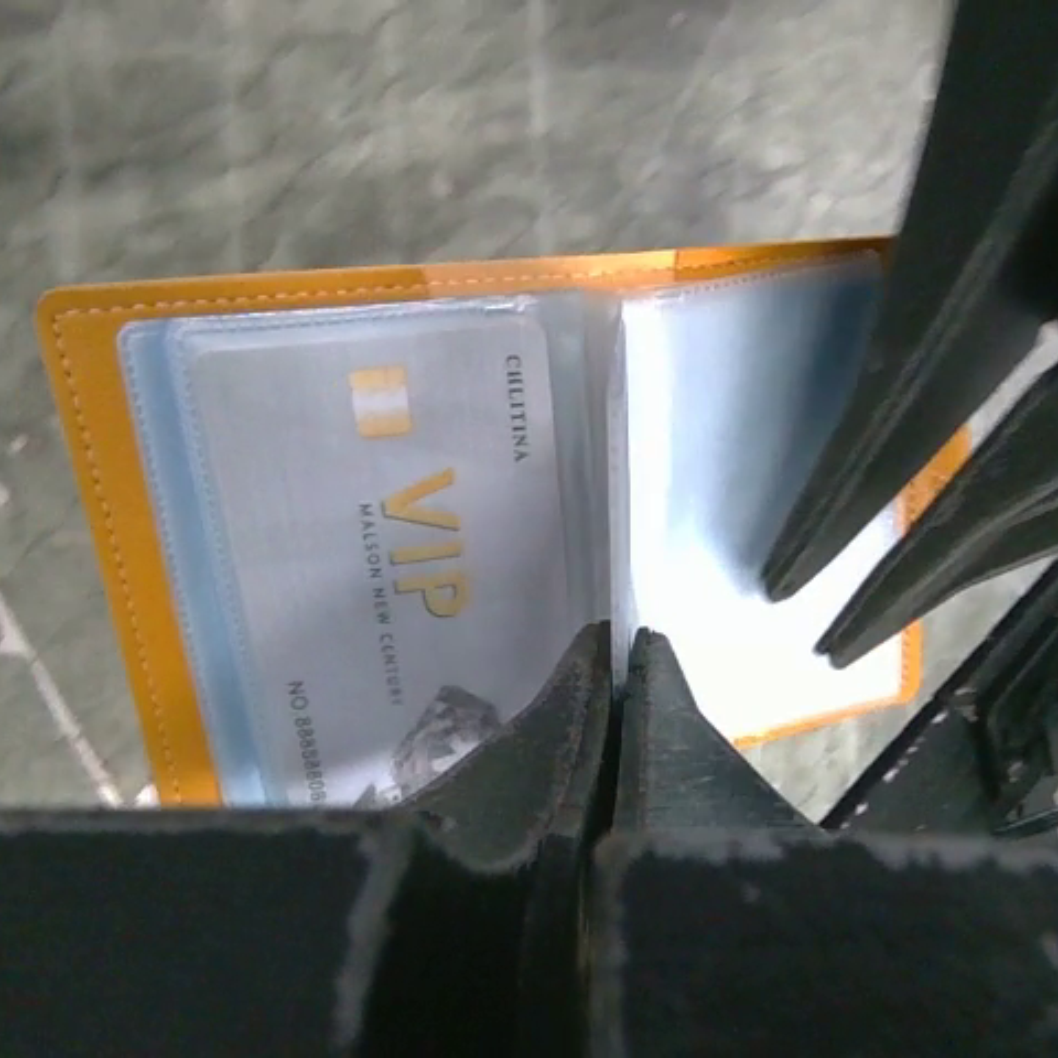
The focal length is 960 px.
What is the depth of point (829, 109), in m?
0.317
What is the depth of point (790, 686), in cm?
19.6
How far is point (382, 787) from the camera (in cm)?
16.7
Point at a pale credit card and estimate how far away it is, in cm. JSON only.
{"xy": [371, 424], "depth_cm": 15.0}
